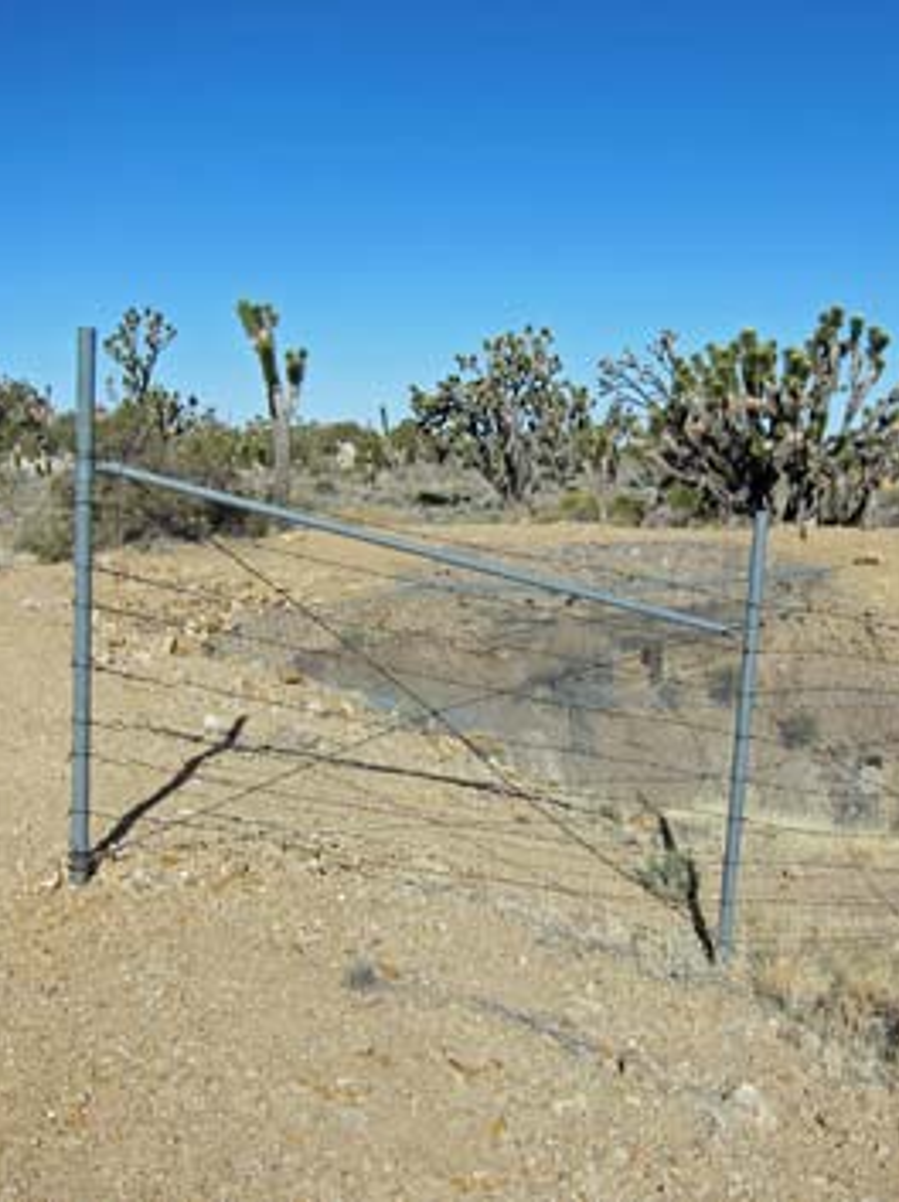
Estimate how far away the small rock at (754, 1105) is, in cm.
441.0
